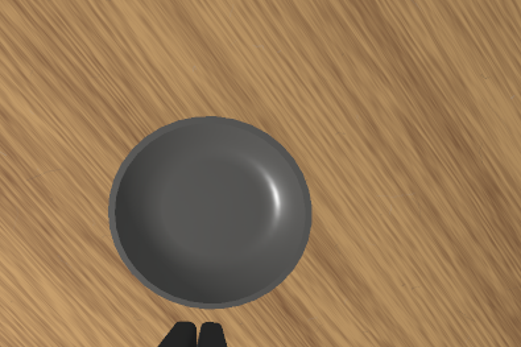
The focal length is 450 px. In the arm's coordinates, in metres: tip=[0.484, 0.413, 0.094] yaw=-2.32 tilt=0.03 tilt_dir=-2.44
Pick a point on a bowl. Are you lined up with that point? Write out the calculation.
Bowl: pixel (210, 213)
Where the gripper would land: (218, 194)
Error right in the picture ~ -0.004 m
Error up in the picture ~ -0.009 m
Picture right, in the arm's axes = (cos(yaw), sin(yaw)) = (cos(-2.32), sin(-2.32)) = (-0.681, -0.732)
Picture up, in the arm's axes = (-sin(yaw), cos(yaw)) = (0.732, -0.681)
Move = error right * picture right + error up * picture up = -0.004 * (-0.681, -0.732) + (-0.009) * (0.732, -0.681) = (-0.004, 0.009) m
New position = tip + move = (0.484, 0.413) + (-0.004, 0.009) = (0.480, 0.422) m
Distance to move = sqrt((-0.004)**2 + 0.009**2) = 0.010 m
Lined up (within 0.02 m)? 0.010 < 0.02, so yes
